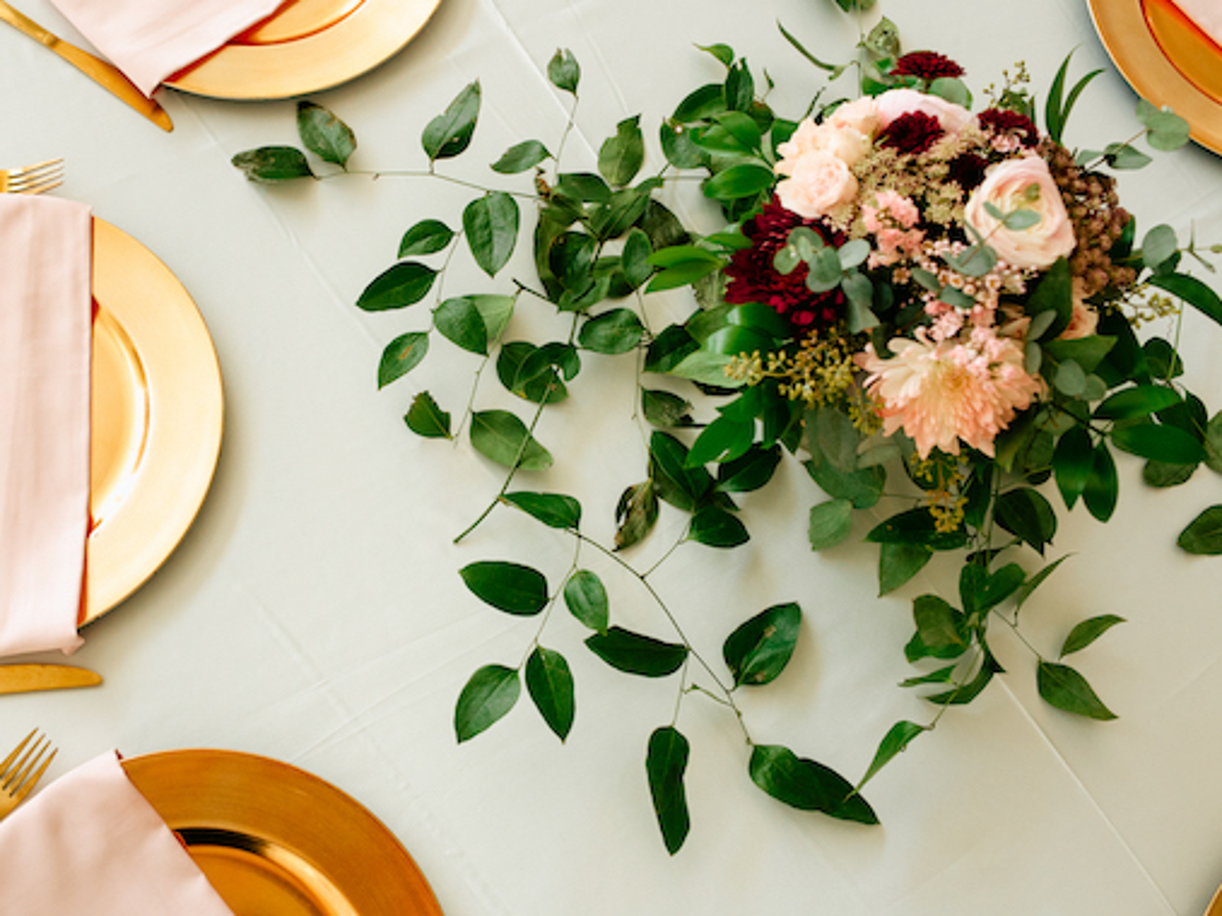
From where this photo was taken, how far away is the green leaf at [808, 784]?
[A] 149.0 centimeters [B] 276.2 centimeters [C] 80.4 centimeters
C
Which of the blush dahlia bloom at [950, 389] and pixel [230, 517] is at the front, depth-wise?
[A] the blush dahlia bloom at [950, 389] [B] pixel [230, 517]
A
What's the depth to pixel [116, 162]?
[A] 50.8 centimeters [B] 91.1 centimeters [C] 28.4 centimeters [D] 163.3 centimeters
B
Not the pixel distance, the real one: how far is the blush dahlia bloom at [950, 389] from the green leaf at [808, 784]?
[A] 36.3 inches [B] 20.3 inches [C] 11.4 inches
C
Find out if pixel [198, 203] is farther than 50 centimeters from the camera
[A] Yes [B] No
A
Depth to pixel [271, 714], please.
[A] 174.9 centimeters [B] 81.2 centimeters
B
